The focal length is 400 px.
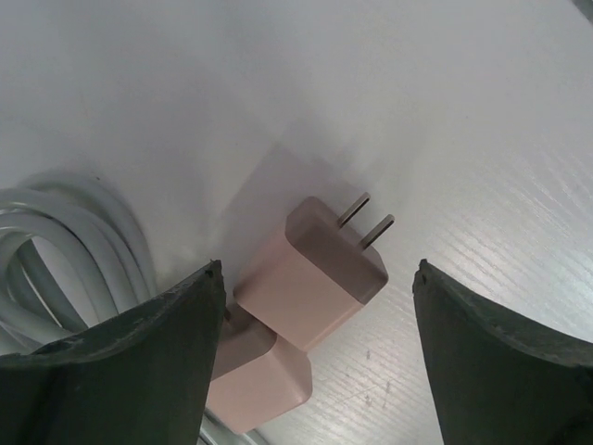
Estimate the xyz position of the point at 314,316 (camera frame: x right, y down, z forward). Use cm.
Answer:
(0.7, 3.5, 14.9)

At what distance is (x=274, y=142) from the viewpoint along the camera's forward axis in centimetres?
15.3

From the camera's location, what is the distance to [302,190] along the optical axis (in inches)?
6.24

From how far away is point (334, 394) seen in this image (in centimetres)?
19.4

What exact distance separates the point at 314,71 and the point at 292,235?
6.0 centimetres

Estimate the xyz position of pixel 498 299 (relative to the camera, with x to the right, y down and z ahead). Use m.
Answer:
(0.093, 0.036, 0.177)

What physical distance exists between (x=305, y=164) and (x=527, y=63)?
92 mm

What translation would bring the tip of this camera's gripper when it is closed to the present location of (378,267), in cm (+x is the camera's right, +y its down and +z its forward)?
(2.3, 0.0, 0.2)

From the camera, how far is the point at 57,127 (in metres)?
0.152

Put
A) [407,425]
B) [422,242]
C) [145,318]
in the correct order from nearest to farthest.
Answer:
1. [145,318]
2. [422,242]
3. [407,425]

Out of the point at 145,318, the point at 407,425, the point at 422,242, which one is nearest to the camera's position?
the point at 145,318

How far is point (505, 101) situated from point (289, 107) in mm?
83

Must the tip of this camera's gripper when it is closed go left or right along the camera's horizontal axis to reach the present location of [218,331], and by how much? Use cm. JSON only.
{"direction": "left", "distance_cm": 3.6}

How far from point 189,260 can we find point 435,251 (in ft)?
0.341

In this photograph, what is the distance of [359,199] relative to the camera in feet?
0.524

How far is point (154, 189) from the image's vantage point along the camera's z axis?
0.159m

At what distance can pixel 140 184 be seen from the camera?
159mm

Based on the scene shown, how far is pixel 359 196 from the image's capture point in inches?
6.28

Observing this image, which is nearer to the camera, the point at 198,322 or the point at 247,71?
the point at 198,322

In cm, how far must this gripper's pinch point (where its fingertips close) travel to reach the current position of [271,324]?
2.8

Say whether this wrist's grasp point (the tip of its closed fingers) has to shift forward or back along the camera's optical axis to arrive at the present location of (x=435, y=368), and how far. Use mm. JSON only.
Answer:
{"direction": "back", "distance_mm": 31}

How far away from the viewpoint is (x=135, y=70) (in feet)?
0.475

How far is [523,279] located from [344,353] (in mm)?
89

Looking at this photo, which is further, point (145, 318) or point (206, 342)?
point (206, 342)

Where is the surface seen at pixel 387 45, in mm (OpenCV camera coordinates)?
(33, -63, 141)

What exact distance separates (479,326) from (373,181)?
0.083 m
